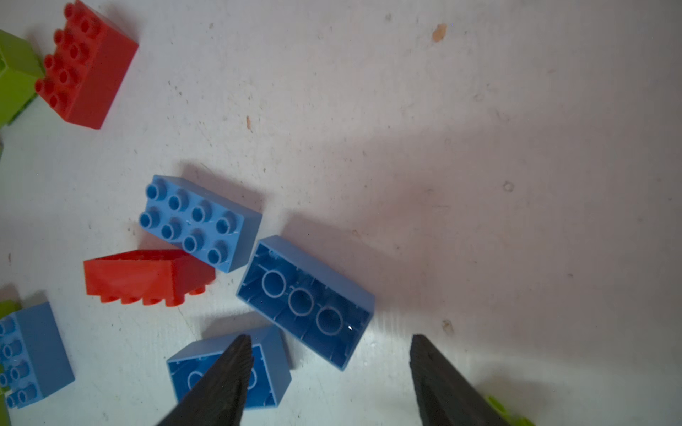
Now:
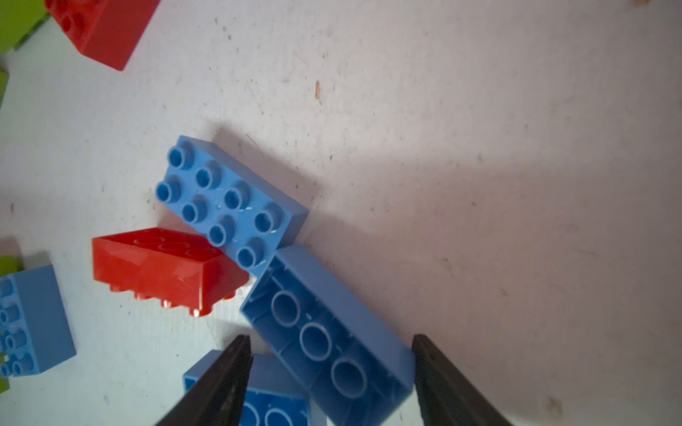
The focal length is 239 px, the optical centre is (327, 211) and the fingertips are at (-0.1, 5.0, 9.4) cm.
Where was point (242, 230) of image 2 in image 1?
[209, 237]
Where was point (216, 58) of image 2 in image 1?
[172, 109]
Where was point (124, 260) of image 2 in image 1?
[111, 273]
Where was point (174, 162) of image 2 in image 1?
[151, 196]
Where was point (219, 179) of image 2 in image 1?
[187, 202]
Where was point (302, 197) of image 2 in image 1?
[248, 203]
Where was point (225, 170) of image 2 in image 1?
[190, 194]
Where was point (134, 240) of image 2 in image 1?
[118, 259]
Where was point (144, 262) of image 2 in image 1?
[128, 271]
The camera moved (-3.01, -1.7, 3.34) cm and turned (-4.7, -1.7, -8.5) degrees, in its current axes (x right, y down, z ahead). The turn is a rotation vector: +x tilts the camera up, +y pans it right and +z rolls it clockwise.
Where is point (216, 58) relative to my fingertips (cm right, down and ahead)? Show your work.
Match in image 1: (172, 109)
Lens distortion: small
Corrected for the turn = (172, 109) rotated by (4.7, 1.7, 8.5) degrees = (194, 65)
Disparity in x = 194 − 216 = -22 px
Pixels from centre = 194 − 327 = -133 px
Depth = (focal length × move right − pixels from centre × move ahead) / disparity = (239 × (-3.01) − (-133) × 3.34) / (-22) = (-719.39 − (-444.22)) / (-22) = -275.17 / (-22) = 12.5 cm
Right of the camera ≈ -5.8 cm
Down from the camera ≈ -7.5 cm
Offset = (right, down, depth) − fingertips = (-5.8, -7.5, 12.5) − (-0.1, 5.0, 9.4) = (-5.7, -12.5, 3.1) cm
Between the fingers? no
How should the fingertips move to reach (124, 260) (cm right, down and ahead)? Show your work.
Match in image 1: (111, 273)
Lens distortion: small
Corrected for the turn = (111, 273) rotated by (4.7, 1.7, 8.5) degrees = (121, 221)
Disparity in y = 221 − 260 = -39 px
Pixels from centre = 221 − 211 = 10 px
Depth = (focal length × move down − pixels from centre × move ahead) / disparity = (239 × (-1.7) − 10 × 3.34) / (-39) = (-406.3 − 33.4) / (-39) = -439.7 / (-39) = 11.3 cm
Right of the camera ≈ -9.6 cm
Down from the camera ≈ 2.1 cm
Offset = (right, down, depth) − fingertips = (-9.6, 2.1, 11.3) − (-0.1, 5.0, 9.4) = (-9.5, -2.9, 1.9) cm
Between the fingers? no
